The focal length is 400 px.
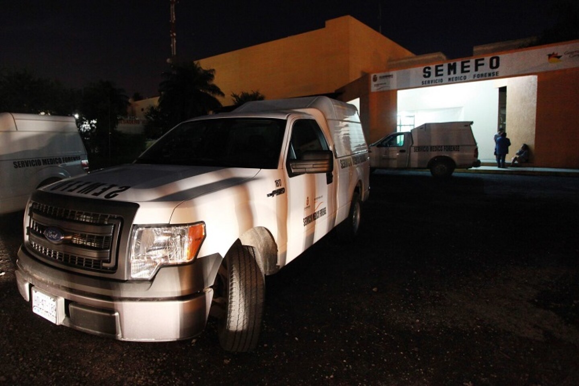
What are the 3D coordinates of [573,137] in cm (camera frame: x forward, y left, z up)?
(1748, -1234, 243)

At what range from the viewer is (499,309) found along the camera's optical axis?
3.76m

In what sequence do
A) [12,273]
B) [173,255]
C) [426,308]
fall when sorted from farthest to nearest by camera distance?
[12,273] > [426,308] > [173,255]

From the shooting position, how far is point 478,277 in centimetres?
459

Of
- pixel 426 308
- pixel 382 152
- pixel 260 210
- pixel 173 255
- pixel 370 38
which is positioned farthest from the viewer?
pixel 370 38

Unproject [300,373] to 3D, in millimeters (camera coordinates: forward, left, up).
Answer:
(2781, -74, -1250)

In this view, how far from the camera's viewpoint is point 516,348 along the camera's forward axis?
3098mm

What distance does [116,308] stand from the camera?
2.36 metres

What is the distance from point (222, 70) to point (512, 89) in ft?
115

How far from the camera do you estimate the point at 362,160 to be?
6.41 m

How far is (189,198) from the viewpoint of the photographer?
255 centimetres

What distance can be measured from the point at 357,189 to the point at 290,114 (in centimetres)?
239

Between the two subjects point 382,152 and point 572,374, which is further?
point 382,152

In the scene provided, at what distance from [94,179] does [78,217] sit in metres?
0.52

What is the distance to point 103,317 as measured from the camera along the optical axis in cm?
238

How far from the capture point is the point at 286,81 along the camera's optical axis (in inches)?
1583

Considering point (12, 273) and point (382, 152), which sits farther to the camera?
point (382, 152)

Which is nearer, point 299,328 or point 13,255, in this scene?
point 299,328

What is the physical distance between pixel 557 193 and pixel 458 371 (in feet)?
32.5

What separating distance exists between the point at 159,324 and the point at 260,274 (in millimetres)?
815

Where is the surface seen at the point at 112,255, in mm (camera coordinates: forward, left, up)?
(2439, 1075, -381)

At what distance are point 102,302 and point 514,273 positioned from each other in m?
4.42

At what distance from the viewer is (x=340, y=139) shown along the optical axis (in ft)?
17.5
